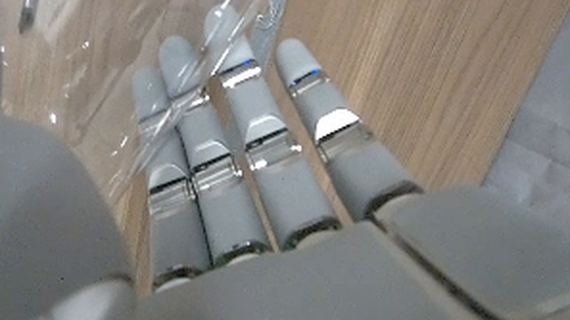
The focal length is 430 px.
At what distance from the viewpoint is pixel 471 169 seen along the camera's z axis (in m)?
0.453

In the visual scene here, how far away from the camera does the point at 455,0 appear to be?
36.6 centimetres

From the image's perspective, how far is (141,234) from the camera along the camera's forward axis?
0.328 meters

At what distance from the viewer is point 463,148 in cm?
43.8

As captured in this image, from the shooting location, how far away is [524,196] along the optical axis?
0.432 m

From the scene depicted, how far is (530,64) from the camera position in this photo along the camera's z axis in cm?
42.6

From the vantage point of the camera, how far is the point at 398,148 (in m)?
0.405

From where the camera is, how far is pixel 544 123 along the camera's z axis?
0.425m

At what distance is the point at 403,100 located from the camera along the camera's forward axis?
1.264 feet
